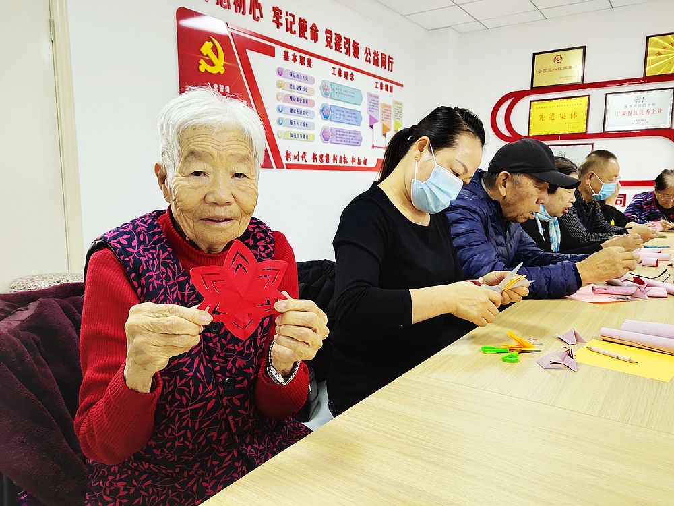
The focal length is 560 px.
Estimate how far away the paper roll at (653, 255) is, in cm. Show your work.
Endpoints: (639, 255), (671, 257)
Actual span ~ 13.8 cm
Span in the image = sqrt((671 - 639)**2 + (257 - 255)**2) = 32 px
Distance = focal length * actual span / span in the image = 560 * 13.8 / 32 = 241.5 cm
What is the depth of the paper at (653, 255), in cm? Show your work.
Endpoints: (639, 255), (671, 257)
Actual span ~ 13.8 cm
Span in the image = sqrt((671 - 639)**2 + (257 - 255)**2) = 32 px
Distance = focal length * actual span / span in the image = 560 * 13.8 / 32 = 241.5 cm
